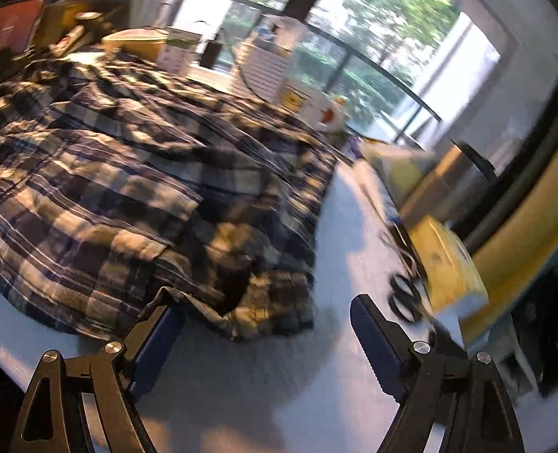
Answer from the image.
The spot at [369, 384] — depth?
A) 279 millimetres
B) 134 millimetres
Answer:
B
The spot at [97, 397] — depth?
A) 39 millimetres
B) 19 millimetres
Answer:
A
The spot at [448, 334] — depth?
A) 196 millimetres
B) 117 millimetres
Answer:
A
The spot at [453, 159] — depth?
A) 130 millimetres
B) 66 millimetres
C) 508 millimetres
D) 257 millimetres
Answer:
D
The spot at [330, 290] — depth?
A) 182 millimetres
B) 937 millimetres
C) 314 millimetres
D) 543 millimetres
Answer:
A
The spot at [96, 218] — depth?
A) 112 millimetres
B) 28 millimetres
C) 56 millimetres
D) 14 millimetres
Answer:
A
